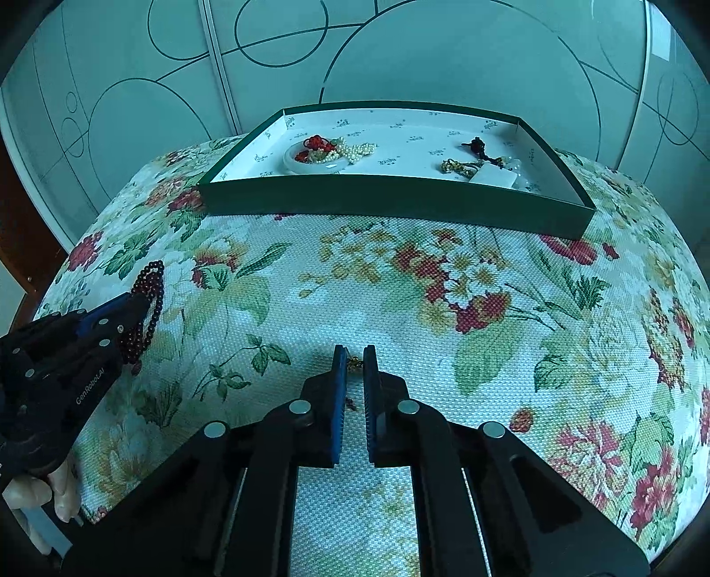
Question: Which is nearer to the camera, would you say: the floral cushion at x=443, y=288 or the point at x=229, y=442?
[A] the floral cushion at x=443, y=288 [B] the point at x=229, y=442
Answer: [B]

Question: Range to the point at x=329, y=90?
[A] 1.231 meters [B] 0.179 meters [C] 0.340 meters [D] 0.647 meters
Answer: [C]

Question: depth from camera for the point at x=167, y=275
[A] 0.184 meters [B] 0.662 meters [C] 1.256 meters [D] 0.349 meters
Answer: [A]

